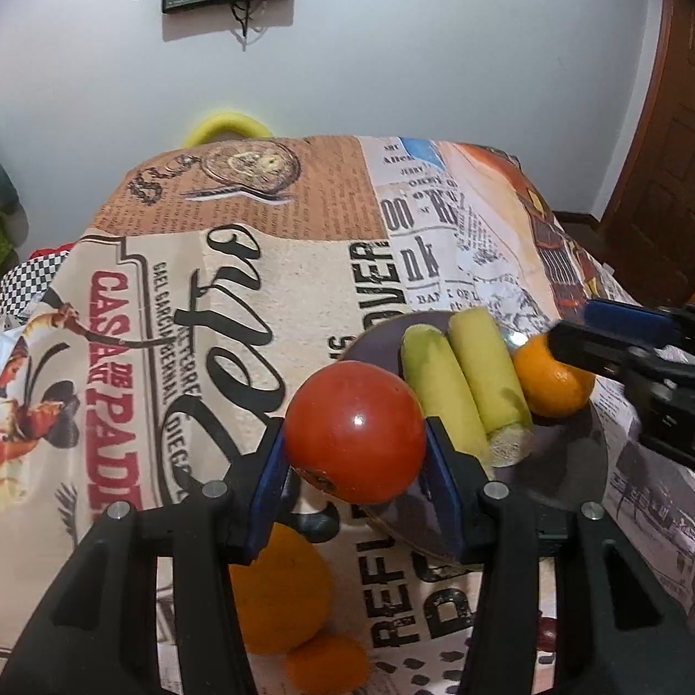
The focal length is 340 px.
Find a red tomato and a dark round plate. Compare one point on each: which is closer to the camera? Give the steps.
Red tomato: at (355, 437), depth ≈ 8.9 cm
Dark round plate: at (565, 467), depth ≈ 17.9 cm
Compare the depths: 8.9 < 17.9
Answer: red tomato
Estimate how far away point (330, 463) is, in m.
0.088
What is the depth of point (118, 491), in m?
0.146
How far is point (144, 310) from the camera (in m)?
0.238
